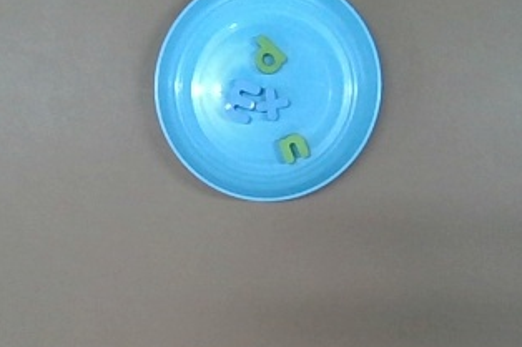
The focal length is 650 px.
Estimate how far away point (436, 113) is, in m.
0.592
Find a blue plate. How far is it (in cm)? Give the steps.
Position in the image: (268, 67)
Opposite edges: (155, 86), (383, 86)
Size in the image = 383 - 155 = 228 px
Actual size ~ 20.0 cm
Distance = focal length * actual size / size in the image = 650 * 20.0 / 228 = 57.0 cm
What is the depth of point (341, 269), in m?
0.616
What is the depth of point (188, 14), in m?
0.562
